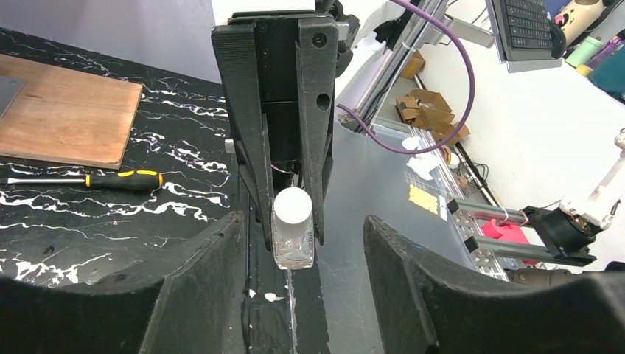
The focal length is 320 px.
The estimated width of the white cap at <293, 202> is 0.015 m.
Between the screwdriver and the white cap at <293, 202>, the object deeper in the scene is the screwdriver.
